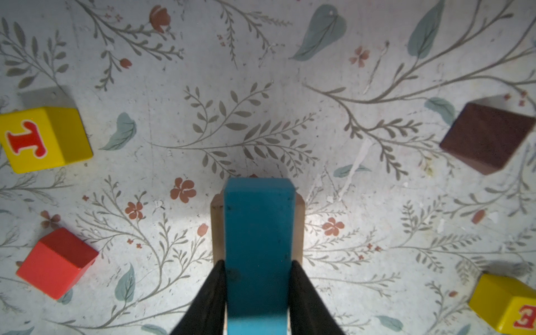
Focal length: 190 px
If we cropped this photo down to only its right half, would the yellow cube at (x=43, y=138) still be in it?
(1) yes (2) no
(2) no
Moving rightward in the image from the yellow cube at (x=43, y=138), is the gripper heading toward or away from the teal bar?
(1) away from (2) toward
(2) toward
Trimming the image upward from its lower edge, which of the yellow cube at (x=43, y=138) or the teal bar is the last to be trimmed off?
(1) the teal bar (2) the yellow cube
(2) the yellow cube
